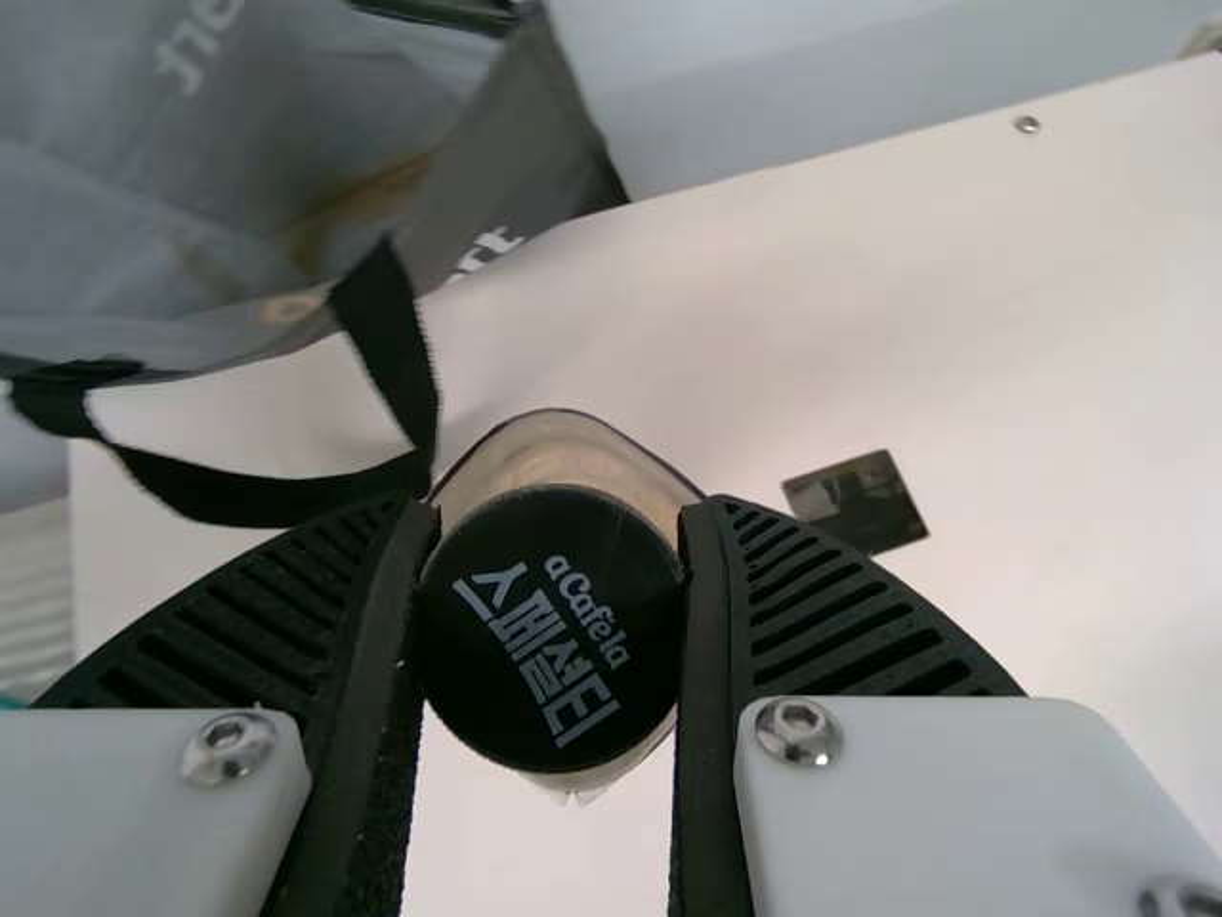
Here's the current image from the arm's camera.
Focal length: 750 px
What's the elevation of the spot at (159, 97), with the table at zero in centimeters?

7.7cm

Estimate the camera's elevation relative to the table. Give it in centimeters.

36.6cm

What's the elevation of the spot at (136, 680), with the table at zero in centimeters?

28.4cm

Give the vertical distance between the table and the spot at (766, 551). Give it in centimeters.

26.1cm

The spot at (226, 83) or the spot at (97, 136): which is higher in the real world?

The spot at (97, 136)

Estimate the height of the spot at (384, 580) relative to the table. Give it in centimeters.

27.0cm

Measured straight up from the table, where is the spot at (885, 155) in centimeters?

0.0cm

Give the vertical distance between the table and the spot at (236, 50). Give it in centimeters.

6.7cm

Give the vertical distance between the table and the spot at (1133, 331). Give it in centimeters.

0.0cm

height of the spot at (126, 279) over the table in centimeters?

7.1cm

